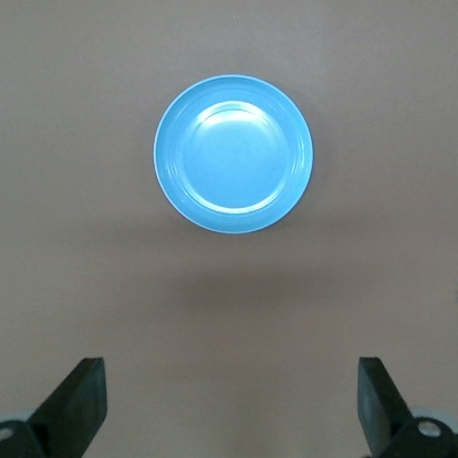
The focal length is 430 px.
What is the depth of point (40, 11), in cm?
52.0
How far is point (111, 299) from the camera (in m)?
0.58
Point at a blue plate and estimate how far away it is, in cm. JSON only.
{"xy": [232, 147], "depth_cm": 55.1}
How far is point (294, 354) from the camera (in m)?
0.61
